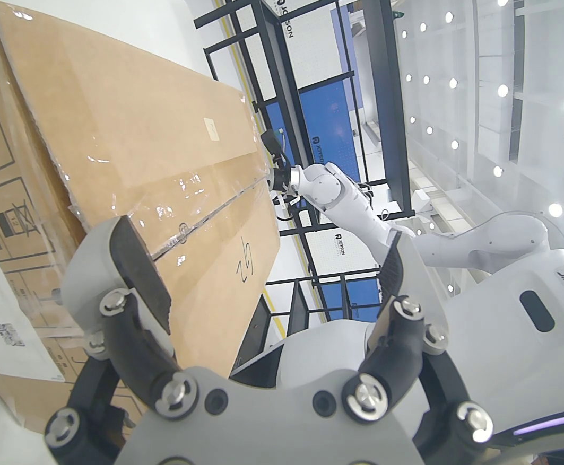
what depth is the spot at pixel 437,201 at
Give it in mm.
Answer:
4909
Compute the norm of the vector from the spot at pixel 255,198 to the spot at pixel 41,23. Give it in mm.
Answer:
252
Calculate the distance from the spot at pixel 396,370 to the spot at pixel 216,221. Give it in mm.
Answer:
174
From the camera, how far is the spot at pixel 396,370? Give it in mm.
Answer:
66
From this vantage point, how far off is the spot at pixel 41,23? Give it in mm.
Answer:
87
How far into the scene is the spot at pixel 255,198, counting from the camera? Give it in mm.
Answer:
326
